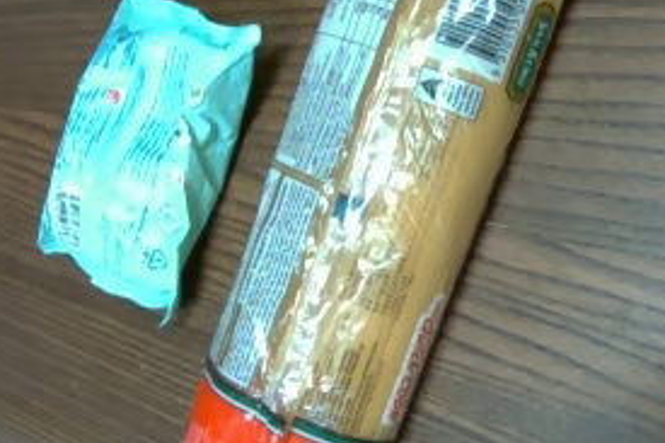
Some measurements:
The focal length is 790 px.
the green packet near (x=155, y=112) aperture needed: 7 centimeters
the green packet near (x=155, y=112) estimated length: 13 centimeters
